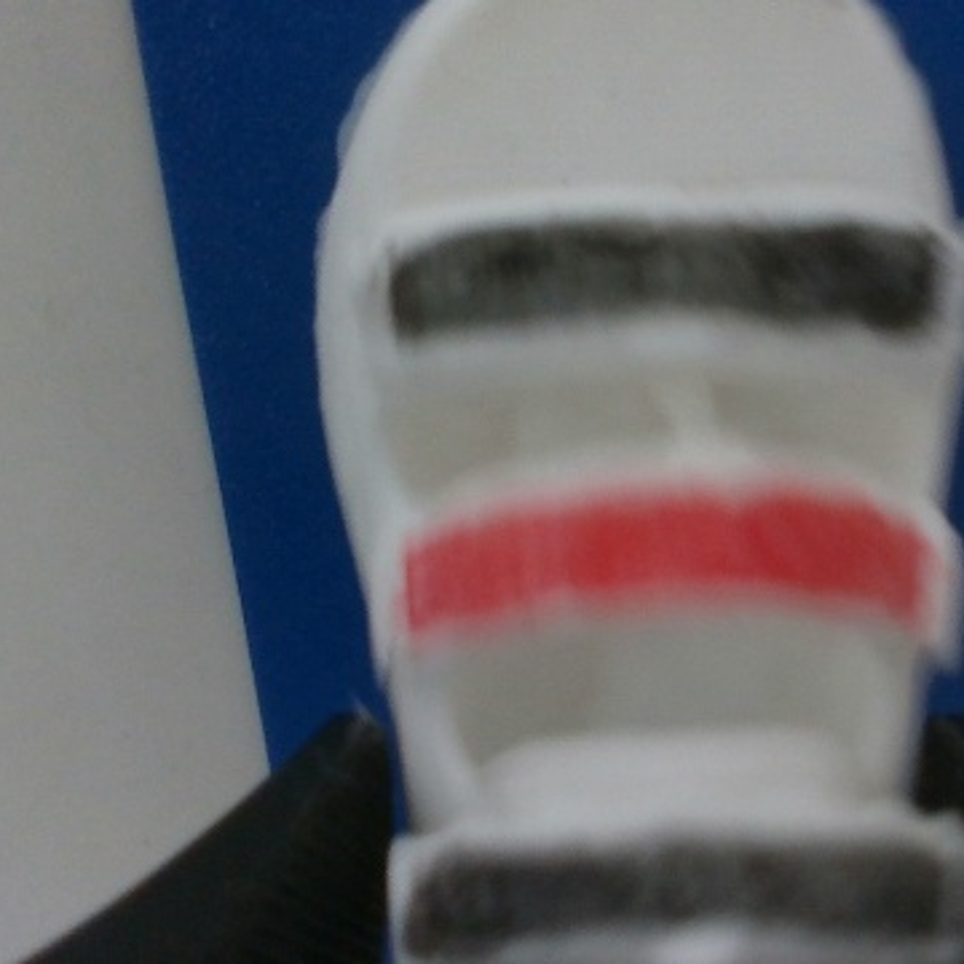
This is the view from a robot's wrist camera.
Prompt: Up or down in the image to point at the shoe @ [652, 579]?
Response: up

